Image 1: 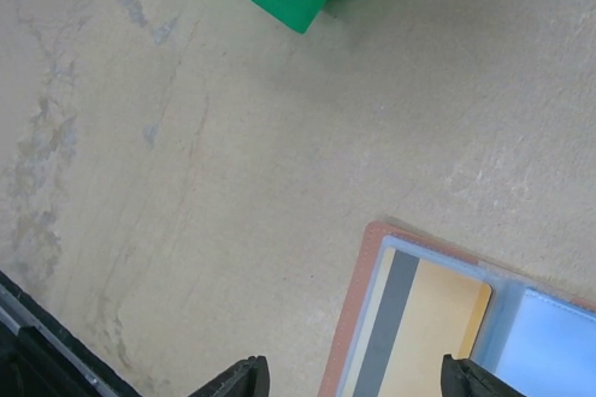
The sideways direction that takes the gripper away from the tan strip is left.
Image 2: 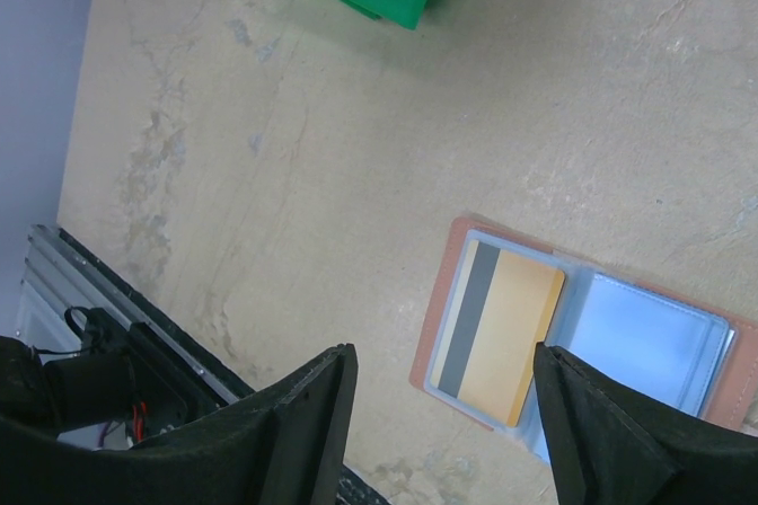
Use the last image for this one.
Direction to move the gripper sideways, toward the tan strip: right.
